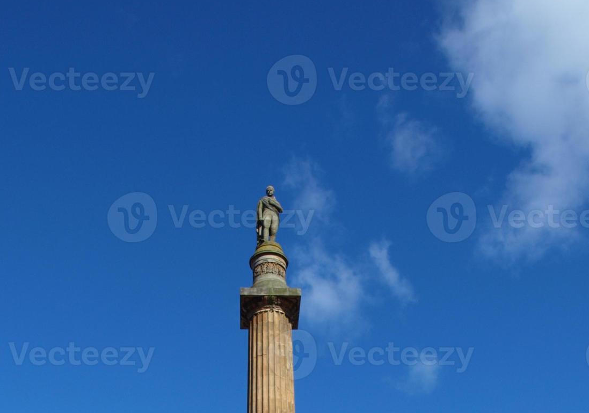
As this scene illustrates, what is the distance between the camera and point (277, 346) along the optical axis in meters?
20.3

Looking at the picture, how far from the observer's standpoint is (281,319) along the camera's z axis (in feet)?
68.4

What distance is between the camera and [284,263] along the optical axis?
2218 centimetres

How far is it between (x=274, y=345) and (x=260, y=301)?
52.6 inches

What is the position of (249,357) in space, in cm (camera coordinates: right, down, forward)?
(-119, 403, 2049)

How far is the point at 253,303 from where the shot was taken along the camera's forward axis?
21.0 m

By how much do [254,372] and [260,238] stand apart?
4.48 meters

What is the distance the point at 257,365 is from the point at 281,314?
157 centimetres

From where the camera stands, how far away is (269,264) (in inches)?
858

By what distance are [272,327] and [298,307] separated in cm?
101

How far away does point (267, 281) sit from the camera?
21350 millimetres

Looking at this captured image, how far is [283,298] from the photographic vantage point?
20944 millimetres

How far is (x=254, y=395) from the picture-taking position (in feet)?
64.6

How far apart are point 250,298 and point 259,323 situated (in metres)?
0.73

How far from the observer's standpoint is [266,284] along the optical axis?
2119 centimetres

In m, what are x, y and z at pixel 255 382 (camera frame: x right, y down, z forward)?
(-1.01, 4.53, 19.89)

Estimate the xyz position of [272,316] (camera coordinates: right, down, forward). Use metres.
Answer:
(-0.59, 2.96, 20.79)
